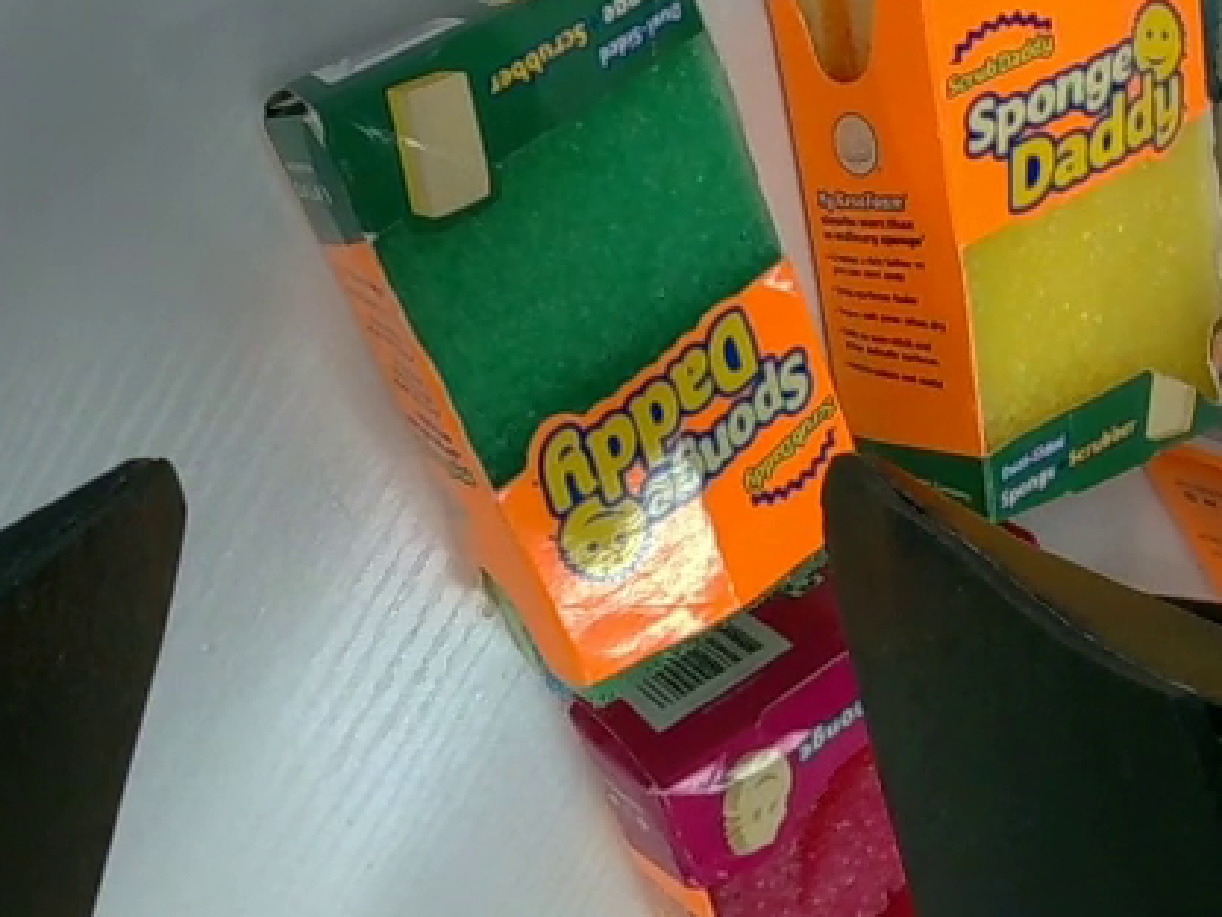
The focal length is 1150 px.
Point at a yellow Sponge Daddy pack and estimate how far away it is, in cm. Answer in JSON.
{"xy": [994, 80], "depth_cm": 21.7}
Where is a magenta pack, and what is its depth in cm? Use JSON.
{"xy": [732, 756], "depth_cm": 22.9}
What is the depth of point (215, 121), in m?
0.219
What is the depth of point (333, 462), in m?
0.237
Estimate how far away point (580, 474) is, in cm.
20.1
